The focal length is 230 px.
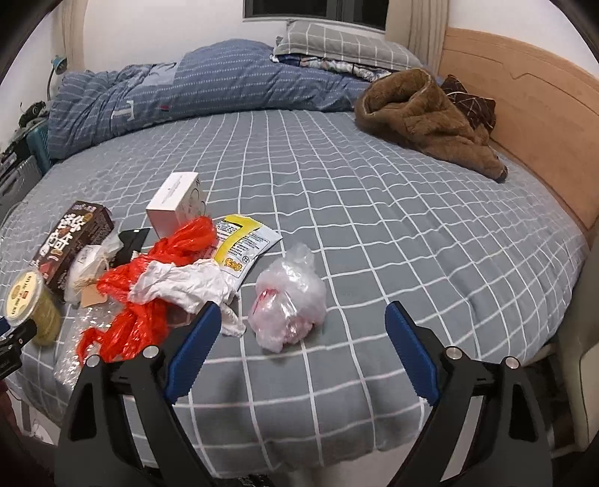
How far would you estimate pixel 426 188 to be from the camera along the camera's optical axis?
365 millimetres

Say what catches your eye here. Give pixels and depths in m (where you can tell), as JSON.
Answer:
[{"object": "clear plastic bag", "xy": [286, 300]}, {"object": "bed", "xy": [374, 210], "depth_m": 0.320}]

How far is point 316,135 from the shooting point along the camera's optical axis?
54.5 centimetres

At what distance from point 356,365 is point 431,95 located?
2.103 ft

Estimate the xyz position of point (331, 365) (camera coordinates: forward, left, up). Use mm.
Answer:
(170, -21, -98)

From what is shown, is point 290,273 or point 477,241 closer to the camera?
point 290,273

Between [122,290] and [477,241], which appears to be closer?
[122,290]

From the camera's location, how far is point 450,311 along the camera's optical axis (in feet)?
0.663

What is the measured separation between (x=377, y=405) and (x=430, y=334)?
118 millimetres

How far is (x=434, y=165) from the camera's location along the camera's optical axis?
45.1 centimetres

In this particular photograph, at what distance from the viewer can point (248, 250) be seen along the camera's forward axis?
233 mm

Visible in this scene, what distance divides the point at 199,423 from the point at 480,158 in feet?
2.362

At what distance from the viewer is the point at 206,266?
169 millimetres

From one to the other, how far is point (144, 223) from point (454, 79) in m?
1.275

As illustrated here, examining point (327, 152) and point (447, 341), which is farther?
point (327, 152)

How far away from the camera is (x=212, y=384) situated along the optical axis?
144 mm

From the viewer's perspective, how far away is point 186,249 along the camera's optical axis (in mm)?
199

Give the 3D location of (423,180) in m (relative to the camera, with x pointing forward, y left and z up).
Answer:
(0.385, -0.224, 0.121)
